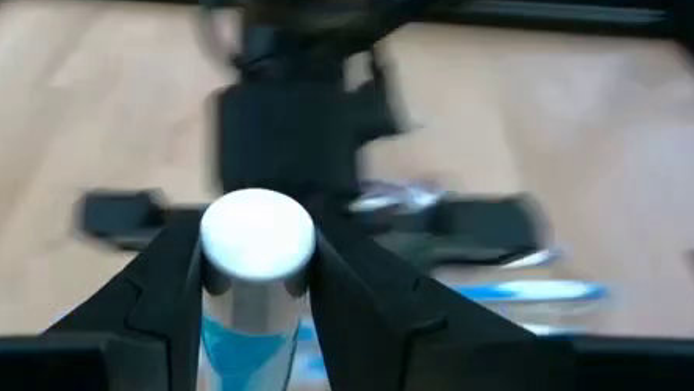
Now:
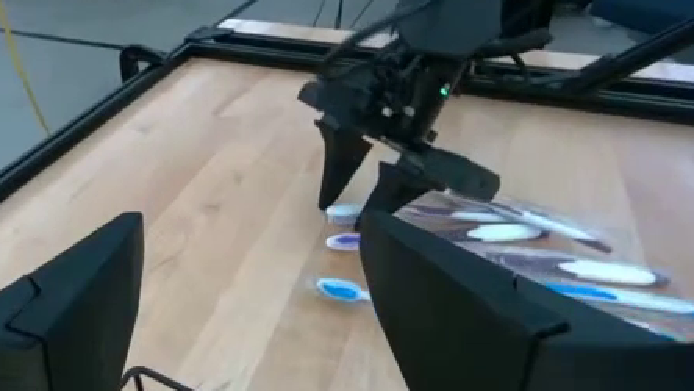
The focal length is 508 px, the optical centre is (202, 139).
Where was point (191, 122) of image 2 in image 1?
[11, 103]
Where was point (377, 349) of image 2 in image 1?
out of view
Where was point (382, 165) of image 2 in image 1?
hidden
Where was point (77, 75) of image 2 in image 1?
out of view
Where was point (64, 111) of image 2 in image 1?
out of view
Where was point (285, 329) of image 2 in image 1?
out of view
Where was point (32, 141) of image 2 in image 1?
out of view
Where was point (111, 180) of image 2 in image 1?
out of view
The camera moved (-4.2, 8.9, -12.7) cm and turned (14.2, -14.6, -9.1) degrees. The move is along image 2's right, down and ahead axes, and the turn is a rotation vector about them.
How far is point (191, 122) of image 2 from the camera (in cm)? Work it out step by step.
Match in image 1: (11, 103)
Lens distortion: small
With the camera's turn undone = (11, 103) rotated by (-14.2, 14.6, 9.1) degrees = (146, 210)
Shift in y = 210 − 122 = 88 px
Pixels from centre = 210 − 139 = 71 px
Depth = (focal length × move down − pixels from centre × move ahead) / shift = (508 × 8.9 − 71 × (-12.7)) / 88 = (4521.2 − (-901.7)) / 88 = 5422.9 / 88 = 61.6 cm
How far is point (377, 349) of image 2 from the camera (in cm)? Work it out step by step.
Match in image 1: out of view, so can't triangulate
Depth by eye ≈ 33.5 cm
